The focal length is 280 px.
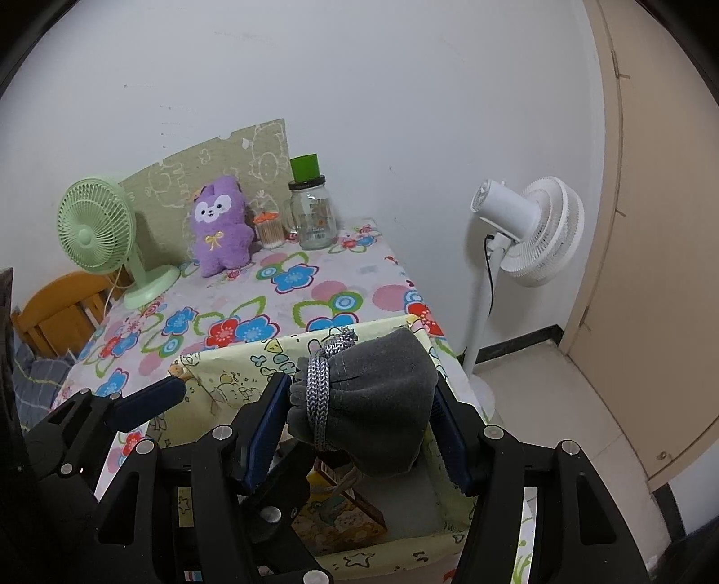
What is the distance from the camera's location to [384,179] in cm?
62.1

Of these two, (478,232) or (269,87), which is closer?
(269,87)

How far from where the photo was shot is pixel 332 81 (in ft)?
1.519

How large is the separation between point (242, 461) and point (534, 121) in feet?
3.056

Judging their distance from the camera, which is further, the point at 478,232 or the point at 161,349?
the point at 478,232

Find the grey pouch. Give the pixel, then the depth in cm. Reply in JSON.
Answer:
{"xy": [373, 404], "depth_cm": 9.0}

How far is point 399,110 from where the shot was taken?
1.716 feet

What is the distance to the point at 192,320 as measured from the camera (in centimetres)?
40.7

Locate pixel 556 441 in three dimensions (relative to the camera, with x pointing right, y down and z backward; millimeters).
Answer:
(761, 512, -765)

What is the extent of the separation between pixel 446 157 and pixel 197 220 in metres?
0.614

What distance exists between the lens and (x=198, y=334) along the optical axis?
1.228 ft

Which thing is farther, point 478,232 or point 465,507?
point 478,232

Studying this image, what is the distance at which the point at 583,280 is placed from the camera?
869 mm

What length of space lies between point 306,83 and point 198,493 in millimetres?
684

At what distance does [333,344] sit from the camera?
11.0 cm

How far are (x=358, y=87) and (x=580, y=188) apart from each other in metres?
0.817

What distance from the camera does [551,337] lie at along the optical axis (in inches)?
44.78

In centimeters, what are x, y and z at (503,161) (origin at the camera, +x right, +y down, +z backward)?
(40.8, -41.1, -61.8)
